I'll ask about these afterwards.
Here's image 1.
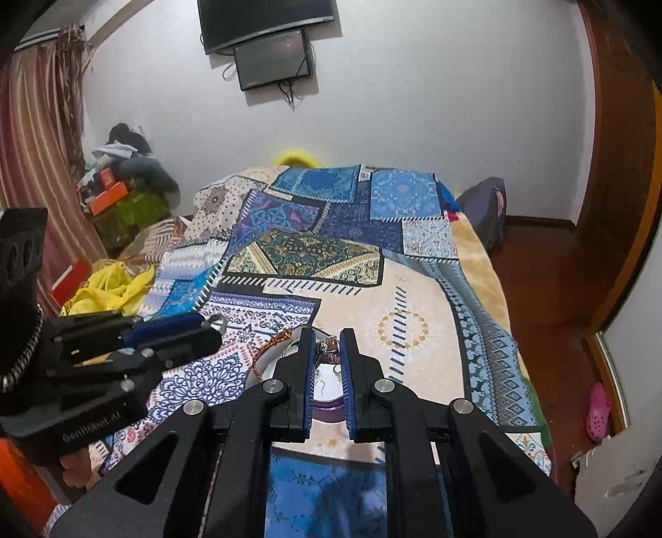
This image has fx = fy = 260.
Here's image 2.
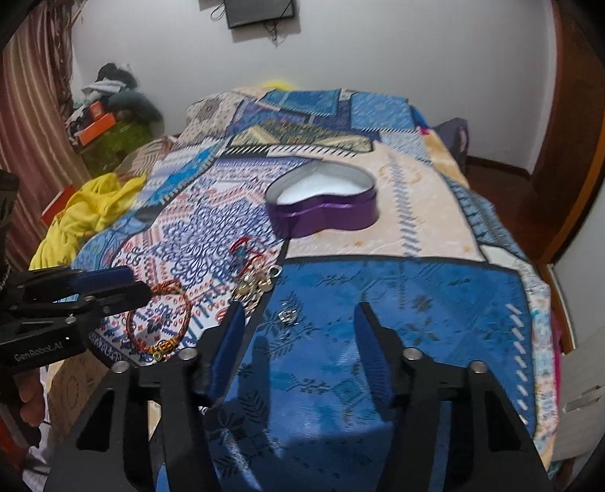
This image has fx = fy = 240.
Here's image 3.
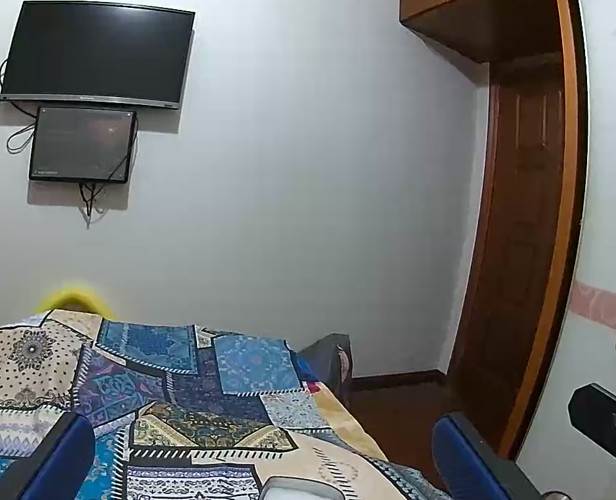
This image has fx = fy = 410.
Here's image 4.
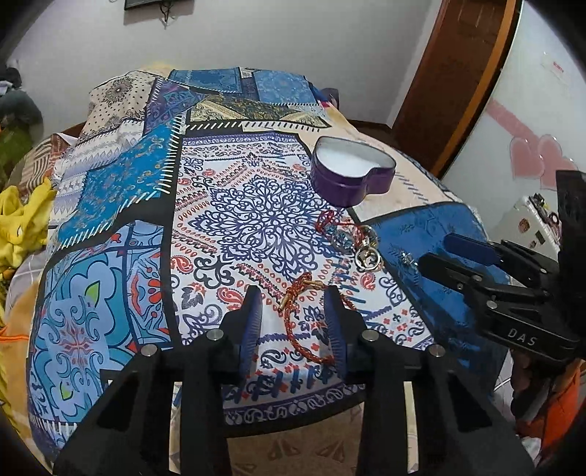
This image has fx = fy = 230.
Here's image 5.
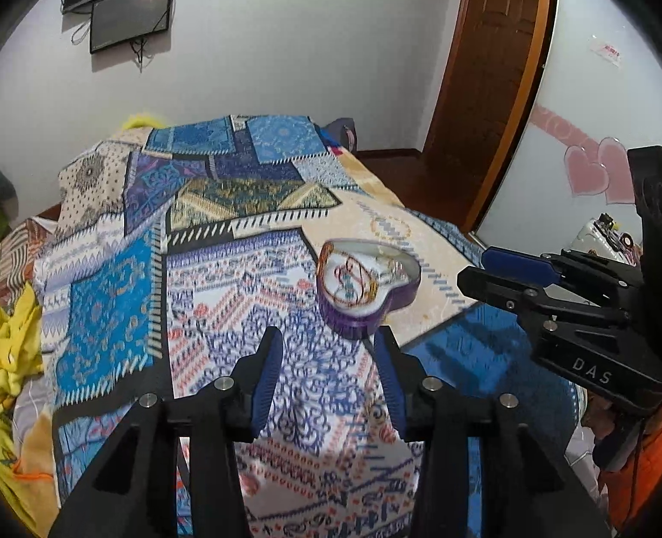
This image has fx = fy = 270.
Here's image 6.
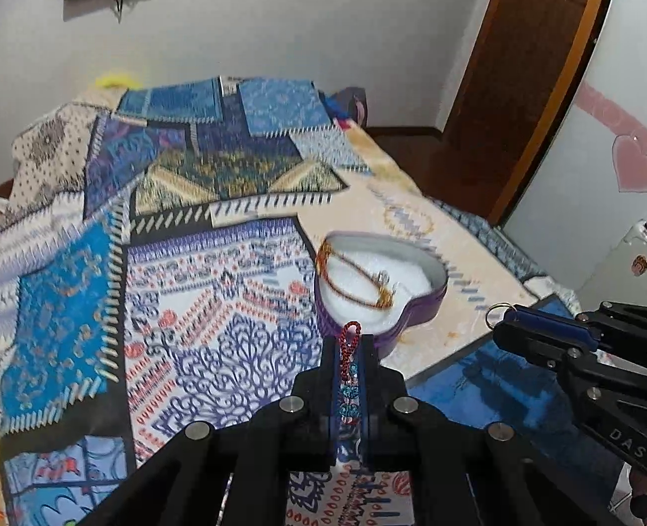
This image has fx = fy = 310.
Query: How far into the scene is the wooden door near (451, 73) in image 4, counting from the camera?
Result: It's roughly 1129mm from the lens.
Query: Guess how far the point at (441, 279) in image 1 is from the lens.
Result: Roughly 415mm from the viewpoint.
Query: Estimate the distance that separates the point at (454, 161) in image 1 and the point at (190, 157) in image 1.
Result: Around 1661mm, point to point.
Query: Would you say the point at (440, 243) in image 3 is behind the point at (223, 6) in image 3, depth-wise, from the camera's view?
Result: yes
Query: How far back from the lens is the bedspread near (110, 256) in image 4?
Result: Estimated at 115mm.
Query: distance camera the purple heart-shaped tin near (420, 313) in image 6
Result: It's roughly 208mm from the lens.
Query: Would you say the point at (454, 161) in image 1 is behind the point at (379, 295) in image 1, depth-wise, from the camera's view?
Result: yes
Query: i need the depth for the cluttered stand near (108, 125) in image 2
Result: It's about 999mm away.
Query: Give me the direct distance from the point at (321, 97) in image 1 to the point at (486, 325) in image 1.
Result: Best guess: 1348mm.
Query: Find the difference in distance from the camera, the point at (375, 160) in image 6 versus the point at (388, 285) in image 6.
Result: 394mm.
